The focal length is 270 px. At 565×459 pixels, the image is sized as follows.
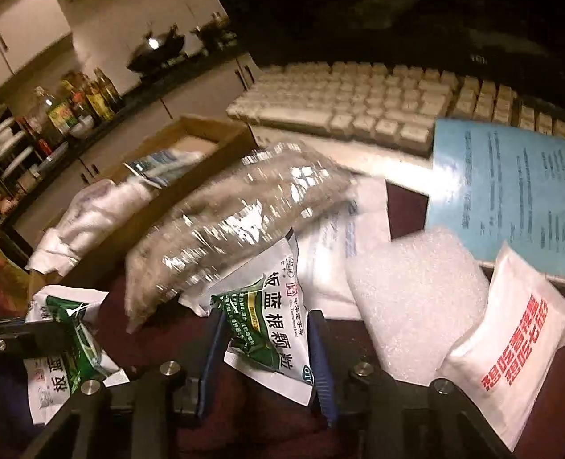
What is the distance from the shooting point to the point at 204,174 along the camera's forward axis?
0.249 m

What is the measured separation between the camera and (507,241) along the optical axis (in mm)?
121

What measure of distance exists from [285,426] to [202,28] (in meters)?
1.530

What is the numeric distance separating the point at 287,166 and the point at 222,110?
1.007 m

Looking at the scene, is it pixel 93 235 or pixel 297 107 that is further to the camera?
pixel 297 107

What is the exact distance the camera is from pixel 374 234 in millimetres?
165

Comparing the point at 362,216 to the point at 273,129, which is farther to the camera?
the point at 273,129

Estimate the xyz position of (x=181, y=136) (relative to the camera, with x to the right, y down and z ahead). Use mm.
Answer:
(-157, -148, 401)

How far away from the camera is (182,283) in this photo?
0.162 metres

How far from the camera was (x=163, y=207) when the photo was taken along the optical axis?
23.2 centimetres

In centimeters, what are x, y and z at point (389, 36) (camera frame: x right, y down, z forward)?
(11.9, -21.2, 23.4)

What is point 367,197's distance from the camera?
0.618ft

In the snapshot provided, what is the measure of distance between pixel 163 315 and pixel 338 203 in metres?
0.145

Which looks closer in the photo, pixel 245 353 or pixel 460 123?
pixel 245 353

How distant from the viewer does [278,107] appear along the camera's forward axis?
298mm

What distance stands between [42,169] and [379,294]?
1.111 m

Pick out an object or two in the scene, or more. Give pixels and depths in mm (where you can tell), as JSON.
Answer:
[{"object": "blue booklet", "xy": [524, 193]}, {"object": "cardboard box", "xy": [163, 211]}, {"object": "keyboard", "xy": [367, 104], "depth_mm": 239}]

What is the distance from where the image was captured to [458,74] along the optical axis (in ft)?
0.696
